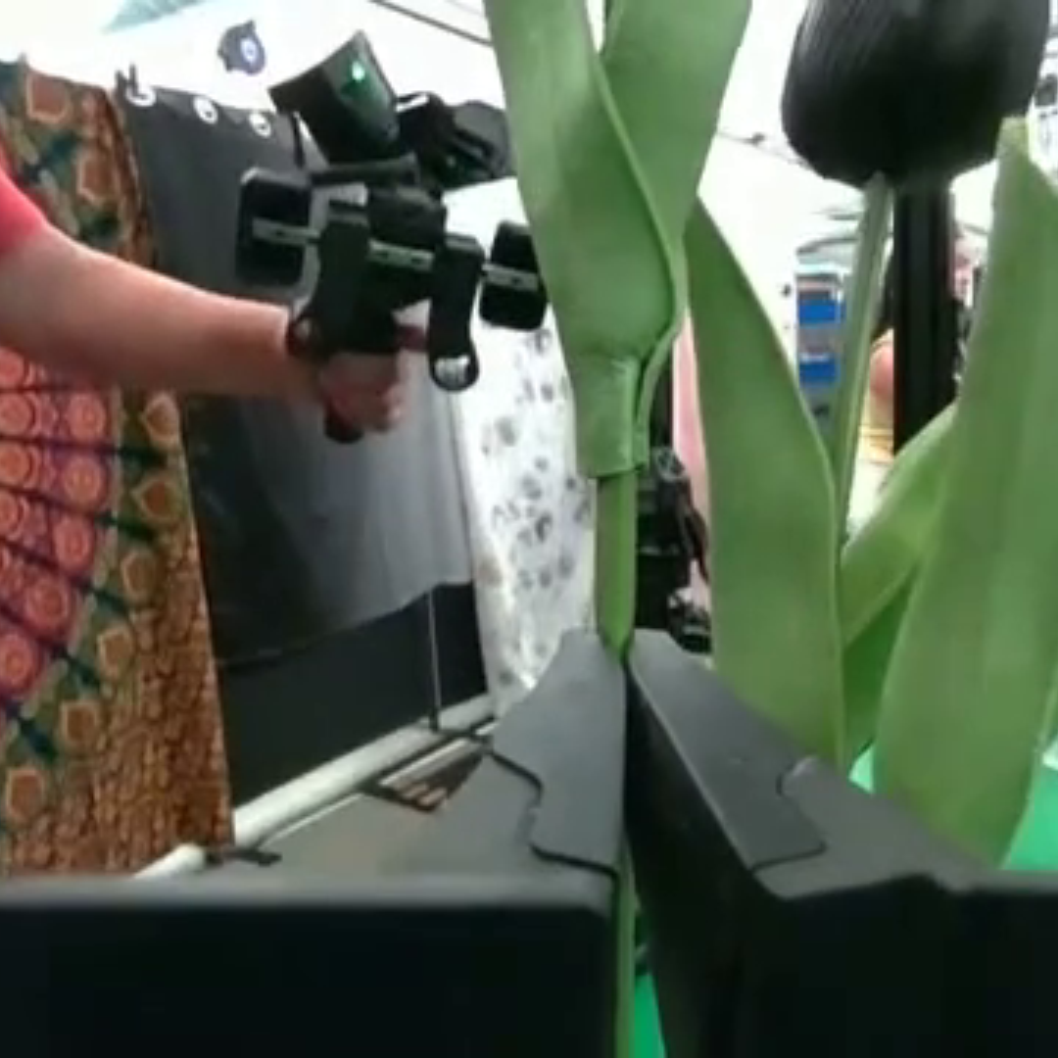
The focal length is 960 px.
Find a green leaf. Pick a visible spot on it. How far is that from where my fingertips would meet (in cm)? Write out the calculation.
Where the fingertips would meet: at (606, 680), depth ≈ 10.9 cm
Green leaf: at (774, 524), depth ≈ 12.8 cm
Ahead = object depth - fingertip depth = 12.8 - 10.9 = 1.9 cm
Right of the fingertips ≈ 2.4 cm
Down from the fingertips ≈ -1.8 cm
Total distance = √(ahead² + right² + down²) = √(1.9² + 2.4² + (-1.8)²) = 3.6 cm
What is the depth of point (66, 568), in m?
1.937
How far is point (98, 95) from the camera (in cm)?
203.4
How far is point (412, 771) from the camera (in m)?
2.725
